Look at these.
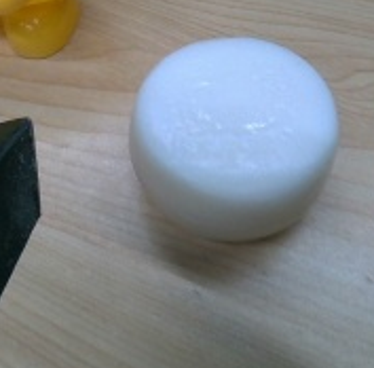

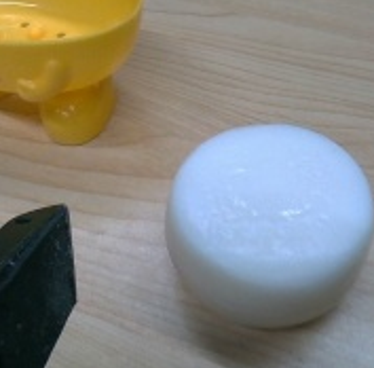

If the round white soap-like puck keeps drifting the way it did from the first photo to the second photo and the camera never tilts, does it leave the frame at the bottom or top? bottom
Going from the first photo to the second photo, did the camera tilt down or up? up
